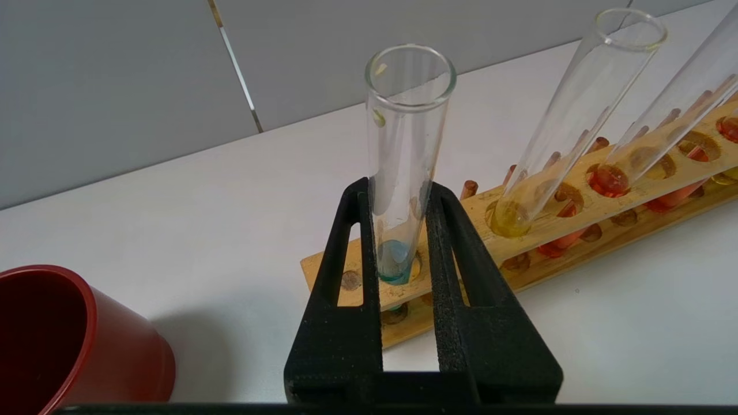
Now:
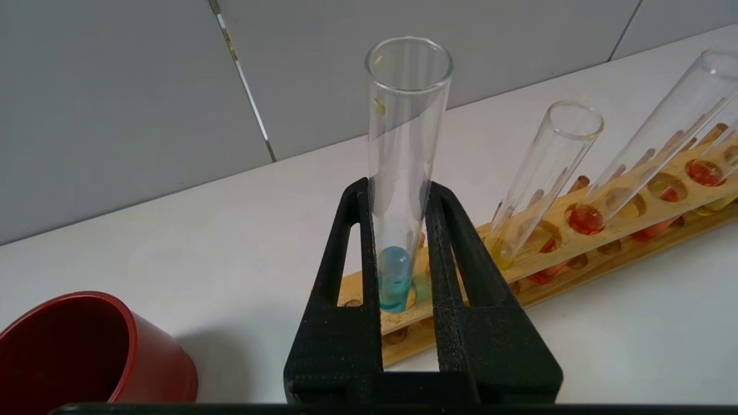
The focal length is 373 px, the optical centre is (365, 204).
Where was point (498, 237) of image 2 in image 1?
[512, 200]
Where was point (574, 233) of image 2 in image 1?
[597, 195]
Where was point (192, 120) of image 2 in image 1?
[167, 83]
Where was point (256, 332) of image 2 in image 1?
[241, 315]
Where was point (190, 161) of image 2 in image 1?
[168, 131]
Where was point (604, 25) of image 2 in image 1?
out of view
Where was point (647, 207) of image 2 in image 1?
[677, 168]
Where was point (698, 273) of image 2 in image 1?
[719, 245]
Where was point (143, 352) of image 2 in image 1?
[105, 336]
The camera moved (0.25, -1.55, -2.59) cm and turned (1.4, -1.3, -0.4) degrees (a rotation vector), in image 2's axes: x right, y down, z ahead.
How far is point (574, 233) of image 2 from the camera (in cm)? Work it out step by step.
Same point in image 1: (597, 195)
Lens distortion: small
Corrected for the turn = (597, 195) rotated by (-1.4, 1.3, 0.4) degrees = (609, 206)
Parallax in x = 609 - 574 = 35 px
Pixels from centre = 609 - 365 = 244 px
Depth = (focal length · move right - pixels from centre · move ahead) / parallax = (373 · 0.25 - 244 · (-2.59)) / 35 = (93.25 - (-631.96)) / 35 = 725.21 / 35 = 20.7 cm
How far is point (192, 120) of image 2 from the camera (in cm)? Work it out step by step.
Same point in image 1: (167, 83)
Lens distortion: small
Corrected for the turn = (167, 83) rotated by (-1.4, 1.3, 0.4) degrees = (180, 93)
Parallax in y = 93 - 120 = -27 px
Pixels from centre = 93 - 204 = -111 px
Depth = (focal length · move down - pixels from centre · move ahead) / parallax = (373 · (-1.55) - (-111) · (-2.59)) / (-27) = (-578.15 - 287.49) / (-27) = -865.64 / (-27) = 32.1 cm
